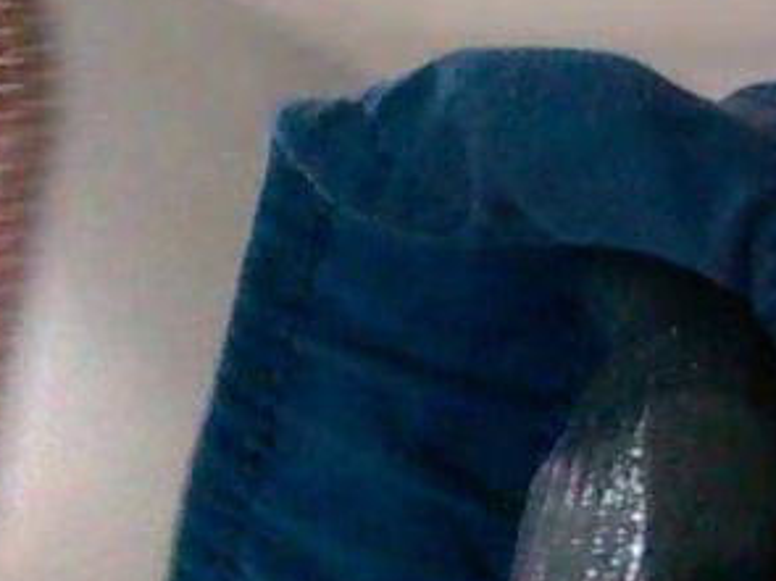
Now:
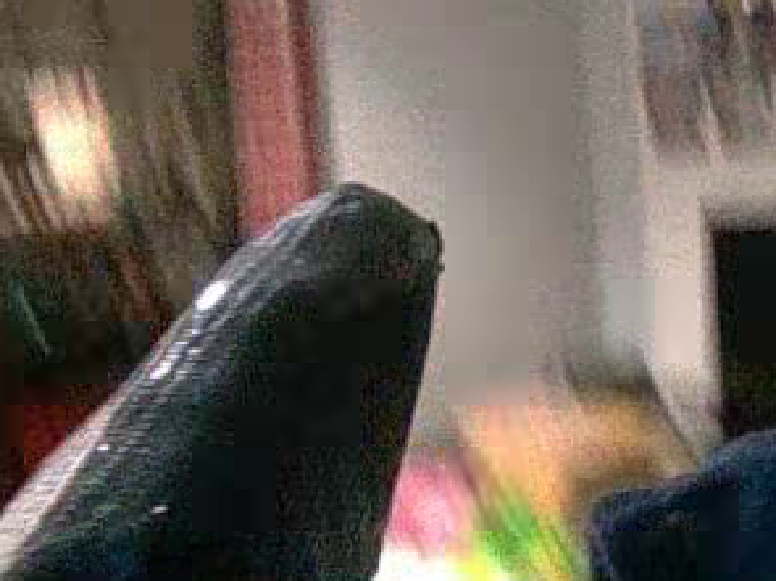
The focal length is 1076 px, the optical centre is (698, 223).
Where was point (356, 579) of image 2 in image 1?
on the gripper
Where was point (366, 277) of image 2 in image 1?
on the gripper
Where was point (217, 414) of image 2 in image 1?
on the gripper
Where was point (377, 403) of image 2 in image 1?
on the gripper
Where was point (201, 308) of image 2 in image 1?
on the gripper
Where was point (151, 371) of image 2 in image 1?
on the gripper
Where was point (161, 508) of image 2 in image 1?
on the gripper
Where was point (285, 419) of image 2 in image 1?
on the gripper
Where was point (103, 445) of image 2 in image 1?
on the gripper
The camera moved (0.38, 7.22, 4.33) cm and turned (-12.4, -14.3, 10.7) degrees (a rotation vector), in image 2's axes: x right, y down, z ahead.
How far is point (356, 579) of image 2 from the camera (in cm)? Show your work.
Match in image 1: it moves with the camera, so can't triangulate
Depth ≈ 7.6 cm
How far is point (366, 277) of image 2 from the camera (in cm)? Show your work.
Match in image 1: it moves with the camera, so can't triangulate
Depth ≈ 8.2 cm
